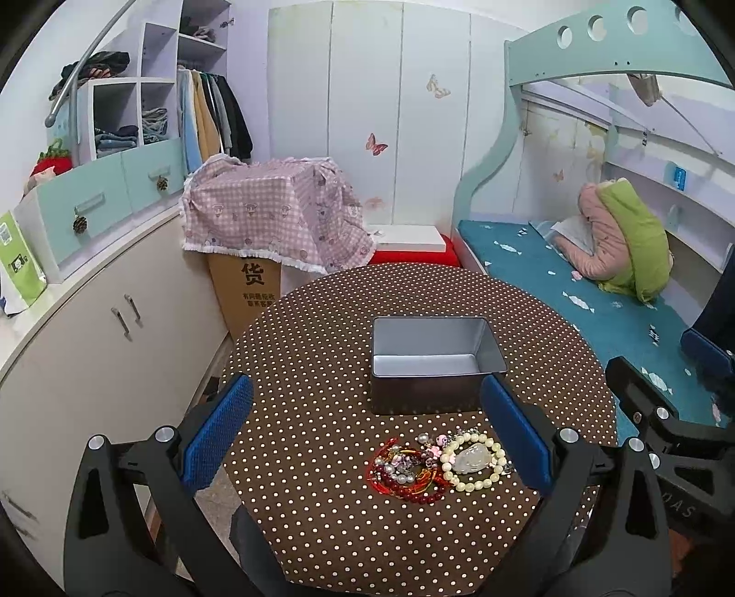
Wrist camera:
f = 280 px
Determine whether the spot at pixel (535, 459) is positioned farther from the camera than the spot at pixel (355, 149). No.
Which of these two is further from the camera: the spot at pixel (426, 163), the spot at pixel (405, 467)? The spot at pixel (426, 163), by depth.
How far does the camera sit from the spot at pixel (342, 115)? The camera is 1.35 meters from the spot at pixel (342, 115).
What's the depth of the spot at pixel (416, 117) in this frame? 1.35 meters.
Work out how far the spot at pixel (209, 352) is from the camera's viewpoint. The spot at pixel (209, 352) sits about 1.14 meters away.
